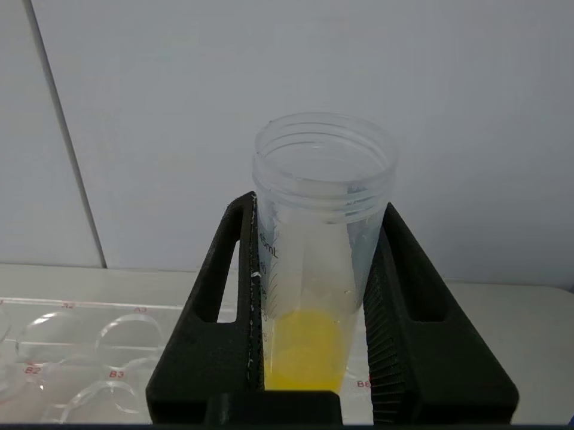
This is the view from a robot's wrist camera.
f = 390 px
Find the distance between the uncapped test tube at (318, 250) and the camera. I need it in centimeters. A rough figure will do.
Roughly 10 centimeters
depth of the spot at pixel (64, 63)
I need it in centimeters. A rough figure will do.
Roughly 22 centimeters
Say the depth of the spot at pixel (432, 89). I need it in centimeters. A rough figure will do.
Roughly 24 centimeters
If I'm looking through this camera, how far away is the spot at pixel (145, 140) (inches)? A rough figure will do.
Roughly 10 inches
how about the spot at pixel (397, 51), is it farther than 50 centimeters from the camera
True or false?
False
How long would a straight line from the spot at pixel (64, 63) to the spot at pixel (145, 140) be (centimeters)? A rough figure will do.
Roughly 6 centimeters
